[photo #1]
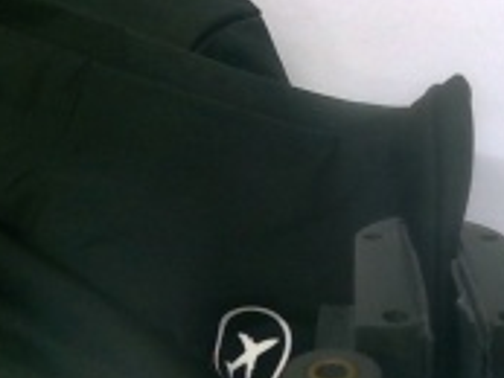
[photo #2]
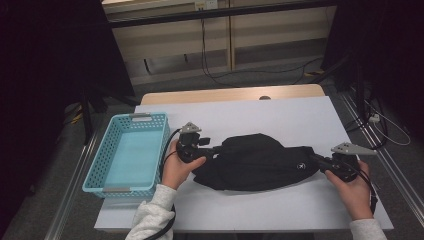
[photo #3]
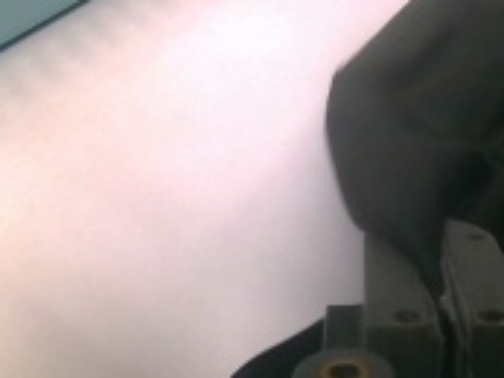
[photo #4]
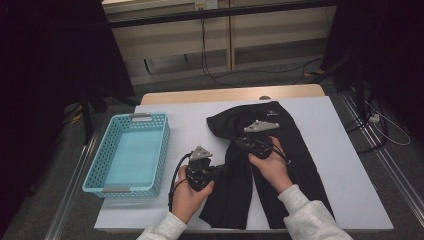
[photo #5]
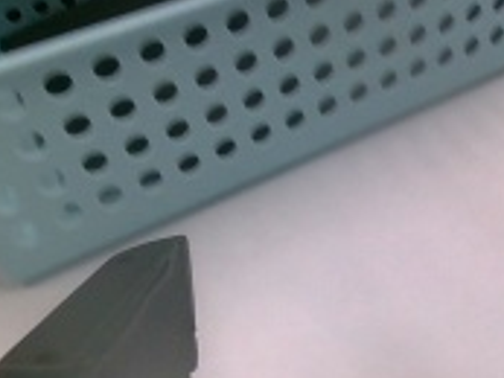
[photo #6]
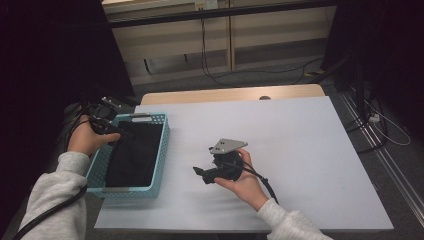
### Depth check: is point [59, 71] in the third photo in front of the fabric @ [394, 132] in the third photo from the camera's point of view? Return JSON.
{"estimate": false}

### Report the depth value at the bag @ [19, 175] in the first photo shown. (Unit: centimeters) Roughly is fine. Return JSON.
{"estimate_cm": 20}

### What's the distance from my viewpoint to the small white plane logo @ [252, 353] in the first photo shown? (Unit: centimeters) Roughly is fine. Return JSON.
{"estimate_cm": 15}

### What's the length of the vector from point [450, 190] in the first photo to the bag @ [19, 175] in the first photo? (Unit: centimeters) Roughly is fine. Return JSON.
{"estimate_cm": 13}

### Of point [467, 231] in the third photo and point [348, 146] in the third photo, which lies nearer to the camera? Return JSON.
{"estimate": "point [467, 231] in the third photo"}

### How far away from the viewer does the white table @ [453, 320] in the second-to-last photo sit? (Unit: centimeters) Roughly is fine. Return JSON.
{"estimate_cm": 19}

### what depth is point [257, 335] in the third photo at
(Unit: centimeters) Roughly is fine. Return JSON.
{"estimate_cm": 18}

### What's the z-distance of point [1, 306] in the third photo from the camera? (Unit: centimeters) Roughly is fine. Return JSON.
{"estimate_cm": 21}

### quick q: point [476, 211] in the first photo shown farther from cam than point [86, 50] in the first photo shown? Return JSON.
{"estimate": false}

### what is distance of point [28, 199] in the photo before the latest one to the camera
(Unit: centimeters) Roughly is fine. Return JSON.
{"estimate_cm": 23}

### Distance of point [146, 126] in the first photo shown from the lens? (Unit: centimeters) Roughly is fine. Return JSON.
{"estimate_cm": 19}

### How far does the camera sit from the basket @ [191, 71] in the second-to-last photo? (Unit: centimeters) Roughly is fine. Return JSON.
{"estimate_cm": 22}

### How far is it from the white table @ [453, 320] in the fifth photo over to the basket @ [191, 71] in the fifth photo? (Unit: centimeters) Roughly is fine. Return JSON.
{"estimate_cm": 12}

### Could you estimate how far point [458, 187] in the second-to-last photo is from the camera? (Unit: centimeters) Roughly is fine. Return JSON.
{"estimate_cm": 24}

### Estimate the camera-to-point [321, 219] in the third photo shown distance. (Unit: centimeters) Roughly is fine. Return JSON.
{"estimate_cm": 20}

